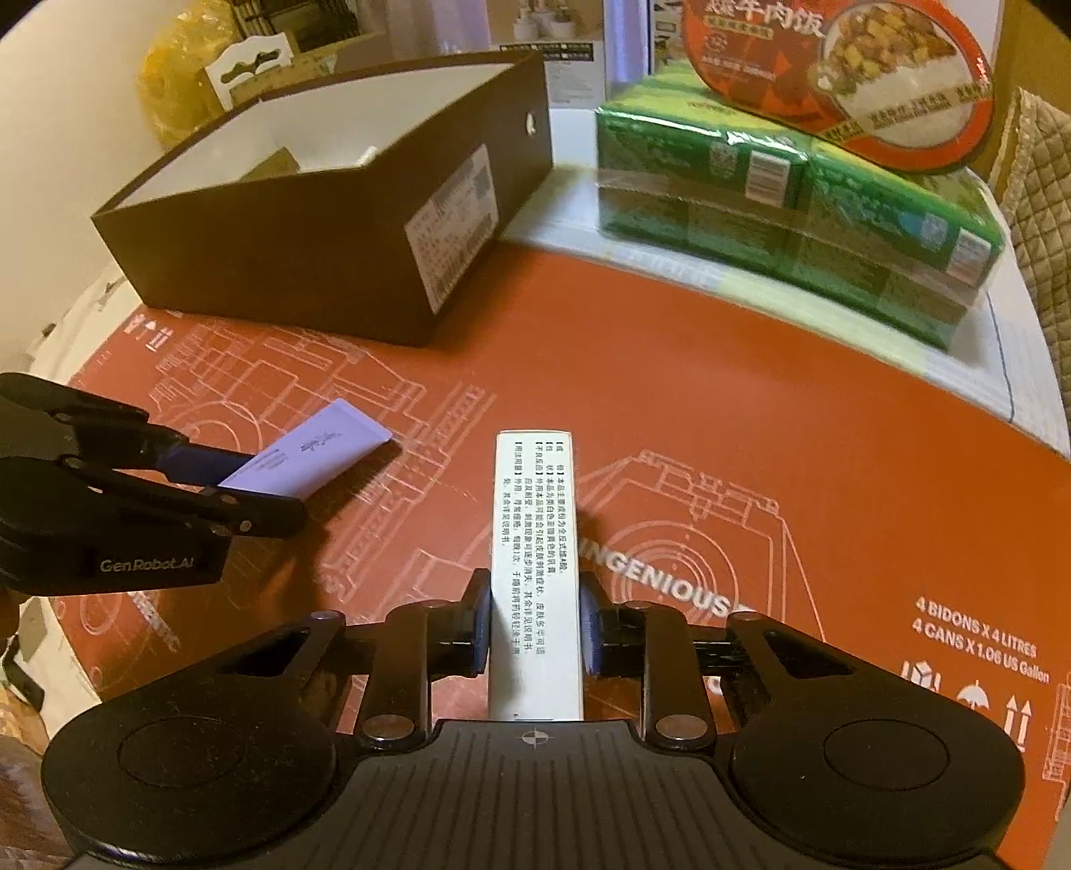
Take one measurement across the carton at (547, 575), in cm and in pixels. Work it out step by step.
True span ~ 2.3 cm
Edges: (490, 575), (578, 575)
Span in pixels = 578 - 490 = 88 px
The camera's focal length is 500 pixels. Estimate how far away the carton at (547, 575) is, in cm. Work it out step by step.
Distance = focal length * true span / span in pixels = 500 * 2.3 / 88 = 13.1 cm
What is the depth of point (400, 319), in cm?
26.7
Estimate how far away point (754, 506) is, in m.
0.208
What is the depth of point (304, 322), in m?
0.300
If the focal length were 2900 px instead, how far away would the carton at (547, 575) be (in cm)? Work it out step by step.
Distance = focal length * true span / span in pixels = 2900 * 2.3 / 88 = 75.8 cm
